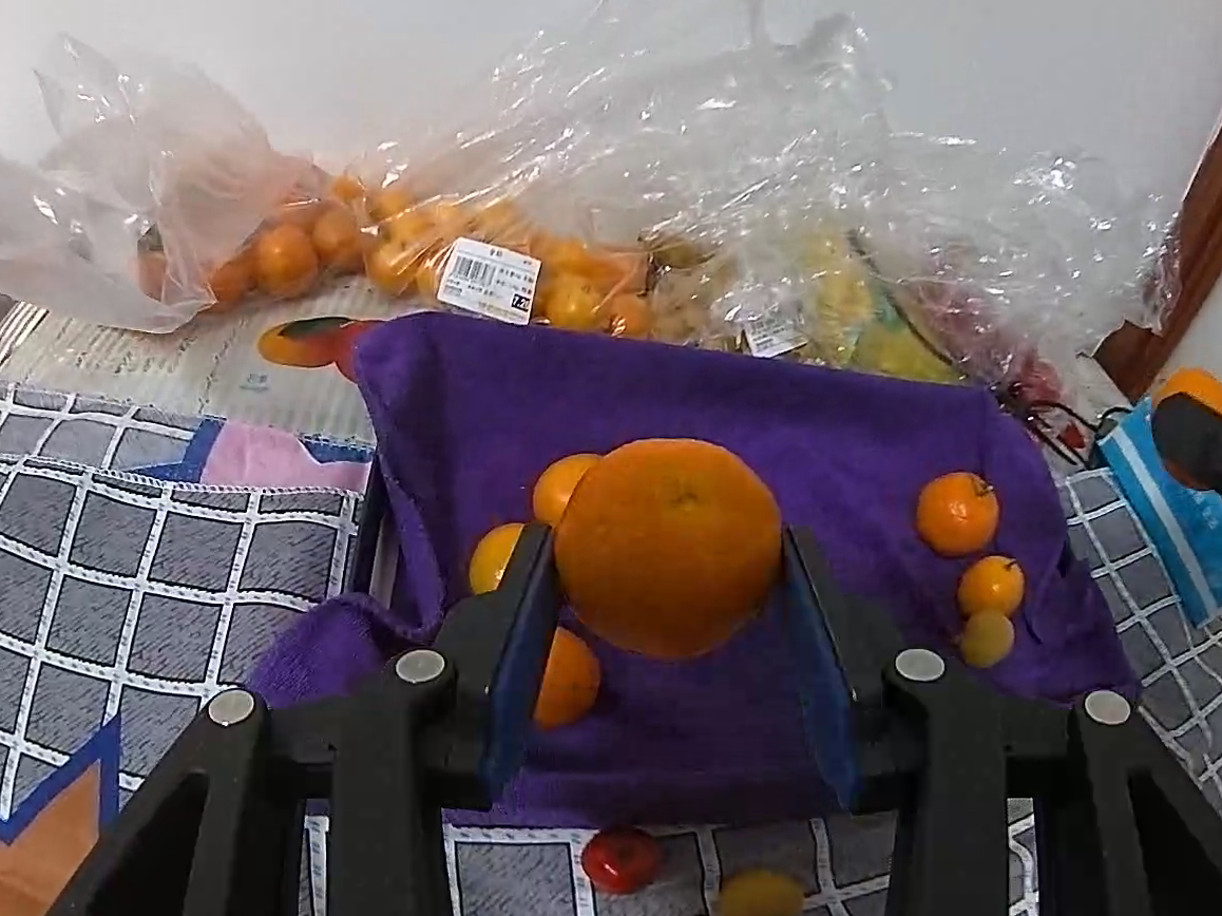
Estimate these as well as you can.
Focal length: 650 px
Can I get the width of the orange near (669, 537) (centimetres)? Leave out the unit. 4
For the log: distance between the orange near (669, 537) and the red fruit near (623, 861) (centimetres)? Leave out the unit. 13
How much distance separates the camera from the orange near (669, 537) (centimetres)? Leave out the unit. 10
